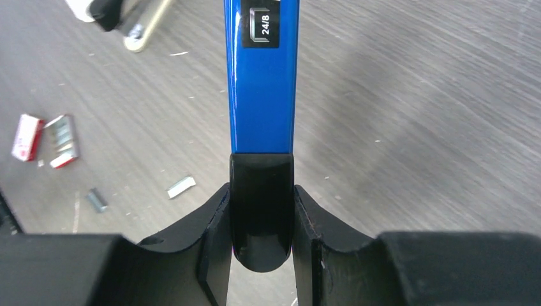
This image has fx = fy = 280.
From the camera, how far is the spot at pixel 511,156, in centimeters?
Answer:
21.7
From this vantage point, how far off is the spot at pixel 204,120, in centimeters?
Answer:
32.2
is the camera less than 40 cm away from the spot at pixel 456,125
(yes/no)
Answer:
Yes
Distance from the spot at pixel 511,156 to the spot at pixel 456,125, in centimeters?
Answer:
4.5
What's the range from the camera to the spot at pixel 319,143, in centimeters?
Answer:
27.3
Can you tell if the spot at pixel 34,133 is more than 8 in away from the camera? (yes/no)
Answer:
Yes
